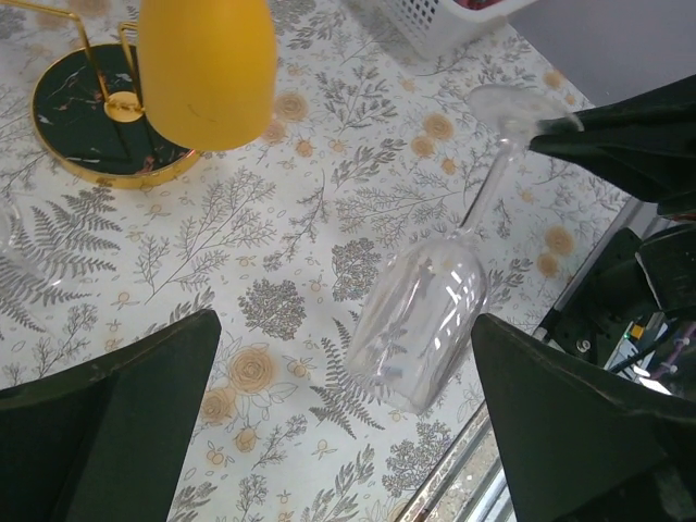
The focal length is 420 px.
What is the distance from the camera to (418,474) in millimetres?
381

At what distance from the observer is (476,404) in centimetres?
41.7

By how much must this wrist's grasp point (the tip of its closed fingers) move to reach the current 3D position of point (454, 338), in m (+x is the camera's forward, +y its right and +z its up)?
(0.083, 0.061, -0.021)

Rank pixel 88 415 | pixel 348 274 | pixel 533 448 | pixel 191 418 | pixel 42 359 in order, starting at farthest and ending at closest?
pixel 348 274, pixel 42 359, pixel 191 418, pixel 533 448, pixel 88 415

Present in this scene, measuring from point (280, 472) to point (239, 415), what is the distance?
0.058m

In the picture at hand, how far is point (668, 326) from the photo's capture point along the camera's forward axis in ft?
1.681

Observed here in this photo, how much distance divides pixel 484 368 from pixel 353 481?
0.278m

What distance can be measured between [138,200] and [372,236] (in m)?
0.230

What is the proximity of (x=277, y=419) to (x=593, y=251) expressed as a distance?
42.3 centimetres

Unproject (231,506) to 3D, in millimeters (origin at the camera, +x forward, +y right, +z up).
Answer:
(336, -96, -192)

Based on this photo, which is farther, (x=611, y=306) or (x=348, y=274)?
(x=611, y=306)

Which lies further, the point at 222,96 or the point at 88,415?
the point at 222,96

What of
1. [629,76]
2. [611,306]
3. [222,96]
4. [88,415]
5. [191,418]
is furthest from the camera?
[629,76]

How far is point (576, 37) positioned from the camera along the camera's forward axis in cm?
61.5

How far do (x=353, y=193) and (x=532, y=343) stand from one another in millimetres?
364

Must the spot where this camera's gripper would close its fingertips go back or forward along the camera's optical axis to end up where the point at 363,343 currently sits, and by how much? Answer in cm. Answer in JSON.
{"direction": "forward", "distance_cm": 9.0}

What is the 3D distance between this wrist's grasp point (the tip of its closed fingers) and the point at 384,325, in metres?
0.090

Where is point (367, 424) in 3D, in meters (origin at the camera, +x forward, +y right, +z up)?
(0.384, 0.015, -0.144)

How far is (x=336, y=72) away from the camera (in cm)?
50.6

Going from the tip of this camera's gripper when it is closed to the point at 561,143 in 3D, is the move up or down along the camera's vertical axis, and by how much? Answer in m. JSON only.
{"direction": "up", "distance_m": 0.085}

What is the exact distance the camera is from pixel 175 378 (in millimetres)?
114

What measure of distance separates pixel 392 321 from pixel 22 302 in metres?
0.312

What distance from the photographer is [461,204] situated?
1.611ft

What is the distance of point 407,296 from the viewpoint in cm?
23.4

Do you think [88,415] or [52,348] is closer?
[88,415]

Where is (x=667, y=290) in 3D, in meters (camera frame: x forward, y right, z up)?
(0.389, 0.295, -0.022)

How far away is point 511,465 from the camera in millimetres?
114
